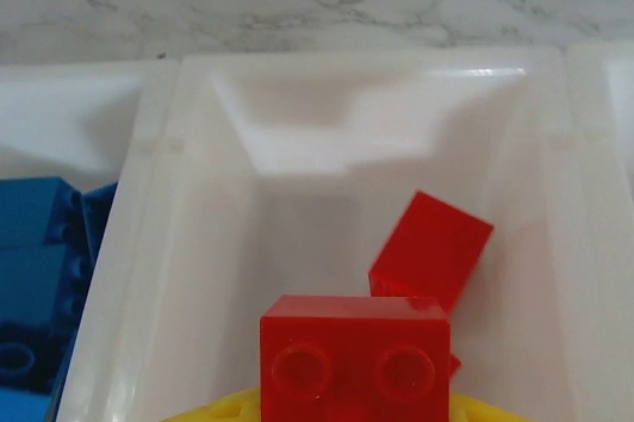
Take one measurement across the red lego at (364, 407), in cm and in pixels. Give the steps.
Physical size ≈ 2.9 cm
Endpoints: (261, 407), (448, 407)
Apparent size = 448 − 261 = 187 px
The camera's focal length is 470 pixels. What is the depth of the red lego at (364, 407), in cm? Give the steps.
Depth = focal length × physical size / apparent size = 470 × 2.9 / 187 = 7.3 cm
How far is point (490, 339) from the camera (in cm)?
18.4
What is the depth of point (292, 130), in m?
0.172
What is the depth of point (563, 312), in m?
0.113
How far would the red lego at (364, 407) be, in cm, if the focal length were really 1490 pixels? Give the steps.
Depth = focal length × physical size / apparent size = 1490 × 2.9 / 187 = 23.1 cm
